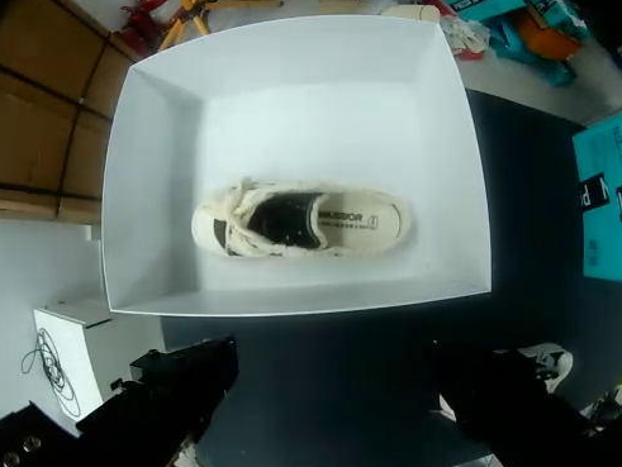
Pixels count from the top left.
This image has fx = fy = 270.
1. If you stretched a string from the spot at pixel (342, 460) straight to the spot at pixel (438, 435), how long would it be? I need it in mm. Digits only.
168
2. What's the depth to the spot at pixel (395, 209)? I need it in mm. Digits only.
310
3. What's the depth to the spot at pixel (442, 103)? I need it in mm. Digits only.
247
4. From the spot at pixel (442, 103), how far is the spot at pixel (398, 419)? I need it in mm. Digits only.
440
